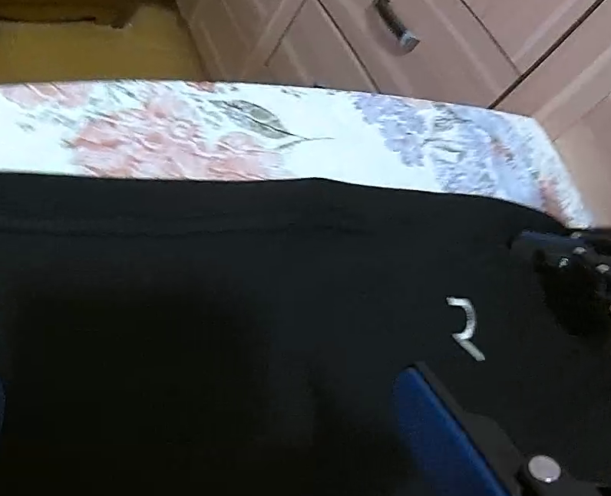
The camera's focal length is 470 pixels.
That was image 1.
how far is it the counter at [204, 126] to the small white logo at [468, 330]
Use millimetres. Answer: 170 mm
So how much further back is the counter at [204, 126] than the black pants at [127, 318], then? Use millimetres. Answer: 63 mm
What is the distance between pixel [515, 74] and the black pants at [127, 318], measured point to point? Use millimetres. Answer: 531 mm
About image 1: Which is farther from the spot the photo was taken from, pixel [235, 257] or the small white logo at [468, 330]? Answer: The small white logo at [468, 330]
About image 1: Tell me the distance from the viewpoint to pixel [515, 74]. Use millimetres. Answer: 511 mm
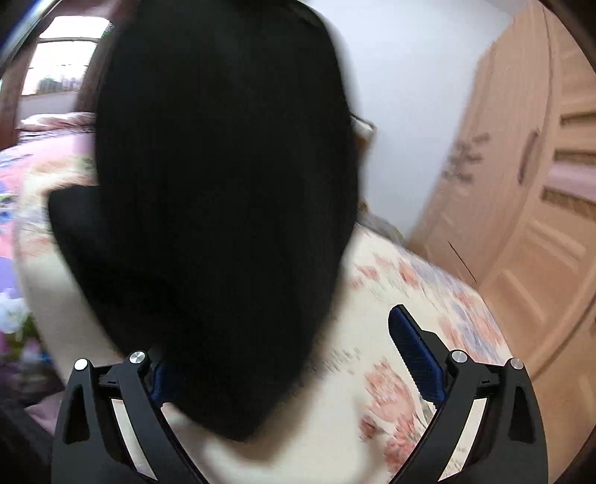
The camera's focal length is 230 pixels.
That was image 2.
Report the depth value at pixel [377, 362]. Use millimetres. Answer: 173 mm
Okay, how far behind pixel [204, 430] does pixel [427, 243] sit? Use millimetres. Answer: 1092 mm
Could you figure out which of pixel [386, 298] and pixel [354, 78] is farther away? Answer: Pixel [354, 78]
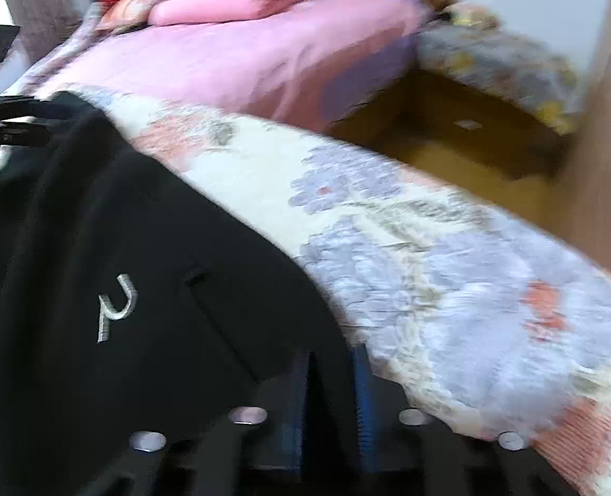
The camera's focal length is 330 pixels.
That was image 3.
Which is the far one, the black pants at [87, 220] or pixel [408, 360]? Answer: The black pants at [87, 220]
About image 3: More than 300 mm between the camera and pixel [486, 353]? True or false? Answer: False
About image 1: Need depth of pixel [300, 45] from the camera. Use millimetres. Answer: 818 mm
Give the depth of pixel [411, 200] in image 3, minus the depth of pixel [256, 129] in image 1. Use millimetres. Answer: -57 mm
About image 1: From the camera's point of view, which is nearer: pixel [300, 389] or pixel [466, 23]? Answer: Pixel [300, 389]
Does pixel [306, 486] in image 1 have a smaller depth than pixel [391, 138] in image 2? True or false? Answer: True
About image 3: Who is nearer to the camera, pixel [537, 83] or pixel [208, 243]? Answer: Pixel [208, 243]
